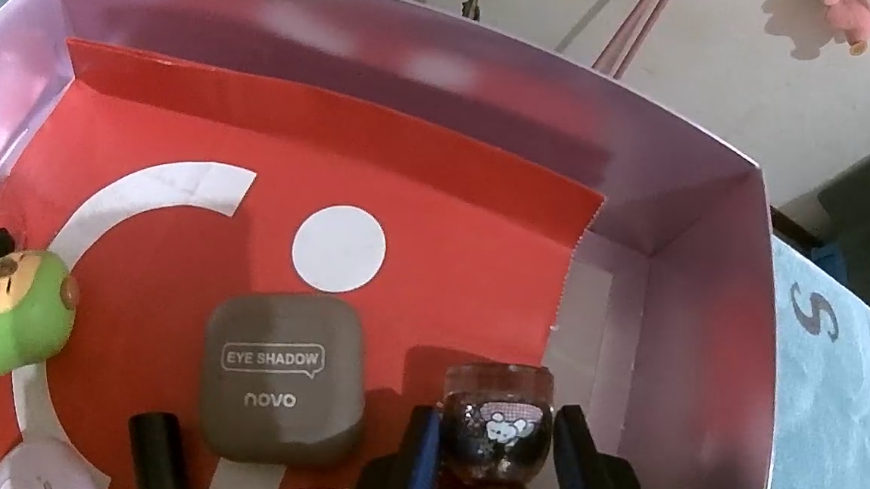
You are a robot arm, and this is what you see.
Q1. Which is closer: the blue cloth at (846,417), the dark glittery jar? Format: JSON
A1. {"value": "dark glittery jar"}

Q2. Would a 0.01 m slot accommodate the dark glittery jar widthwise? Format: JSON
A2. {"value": false}

